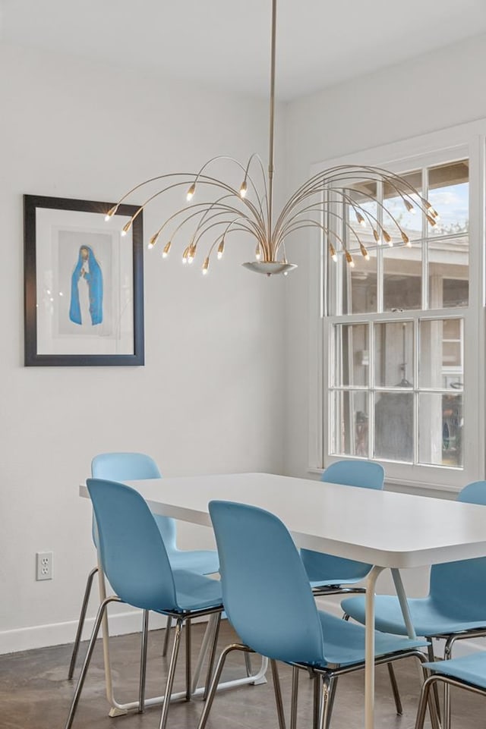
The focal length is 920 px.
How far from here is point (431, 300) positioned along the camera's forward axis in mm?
4449

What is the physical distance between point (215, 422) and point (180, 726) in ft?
6.25

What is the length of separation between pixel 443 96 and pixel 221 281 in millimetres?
1528

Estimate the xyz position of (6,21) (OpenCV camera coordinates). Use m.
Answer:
(-1.04, -1.52, 4.07)

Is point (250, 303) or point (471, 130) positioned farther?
point (250, 303)

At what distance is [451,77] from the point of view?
4270 mm

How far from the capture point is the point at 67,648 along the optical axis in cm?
440

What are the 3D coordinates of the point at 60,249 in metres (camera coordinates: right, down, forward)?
(-0.89, -0.56, 4.51)

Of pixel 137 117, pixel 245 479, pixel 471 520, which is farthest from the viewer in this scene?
pixel 137 117

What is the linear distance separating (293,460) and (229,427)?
454 millimetres

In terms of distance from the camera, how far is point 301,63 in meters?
4.61

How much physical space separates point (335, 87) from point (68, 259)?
5.62ft

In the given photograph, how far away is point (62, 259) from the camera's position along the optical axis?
4.52 m

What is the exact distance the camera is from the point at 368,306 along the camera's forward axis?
15.8 feet

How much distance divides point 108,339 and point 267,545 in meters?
2.40

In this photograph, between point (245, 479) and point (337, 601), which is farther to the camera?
point (337, 601)

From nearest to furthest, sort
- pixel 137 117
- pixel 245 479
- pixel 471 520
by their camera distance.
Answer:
1. pixel 471 520
2. pixel 245 479
3. pixel 137 117

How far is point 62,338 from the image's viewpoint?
4.50m

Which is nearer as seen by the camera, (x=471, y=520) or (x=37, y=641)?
(x=471, y=520)

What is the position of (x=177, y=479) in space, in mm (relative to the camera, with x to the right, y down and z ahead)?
(-283, 498, 3979)

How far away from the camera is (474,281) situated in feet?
13.7

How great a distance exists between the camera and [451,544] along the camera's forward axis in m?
2.42

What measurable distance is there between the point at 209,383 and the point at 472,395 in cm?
149
